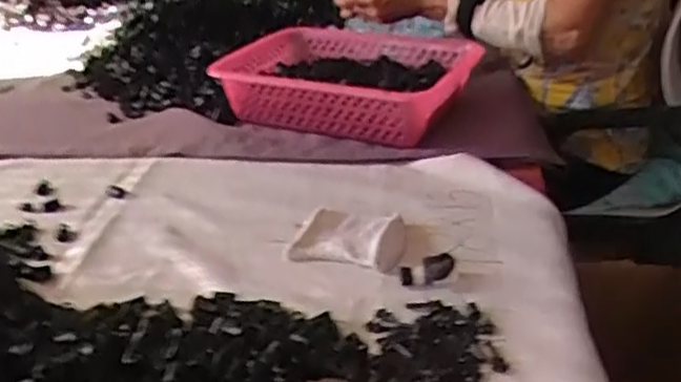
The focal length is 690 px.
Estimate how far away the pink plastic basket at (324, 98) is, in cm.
77.0
